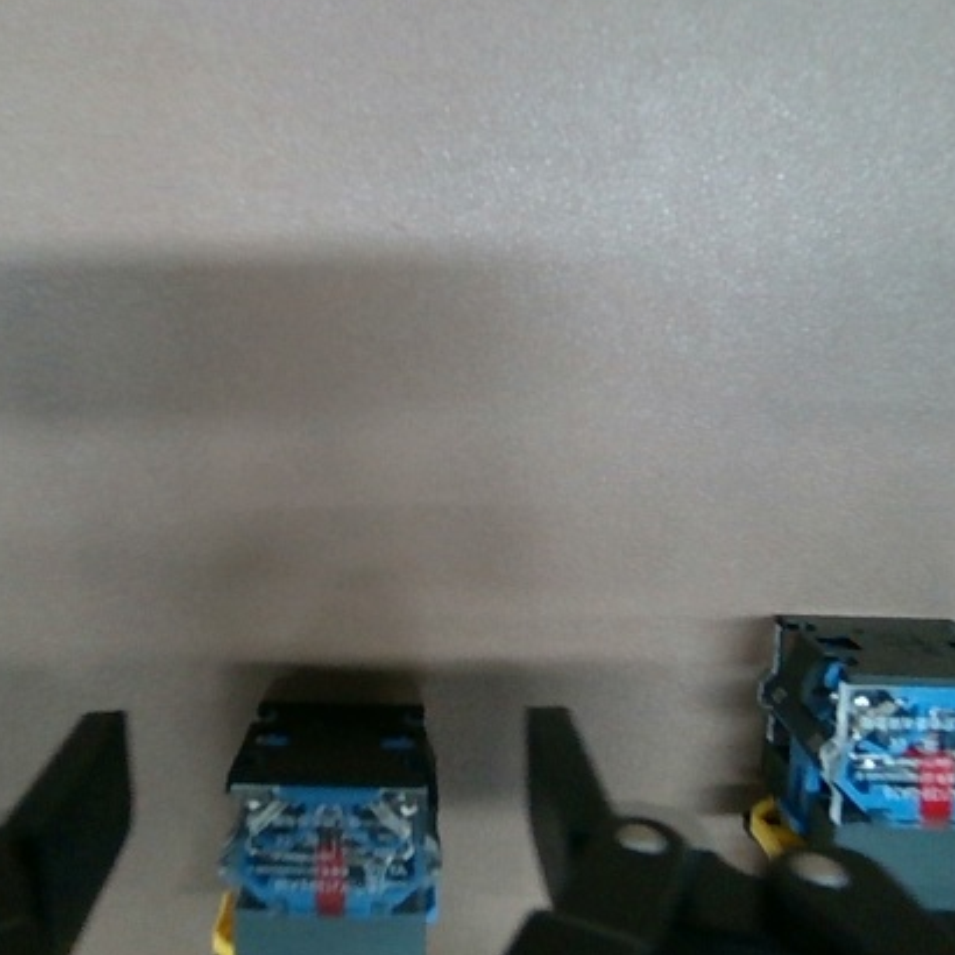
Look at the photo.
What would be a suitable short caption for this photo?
Two small electrical-looking parts sit on a plain surface near a dark robotic gripper.
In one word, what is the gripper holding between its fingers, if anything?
Nothing
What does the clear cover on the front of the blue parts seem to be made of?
It seems to be made of transparent plastic.
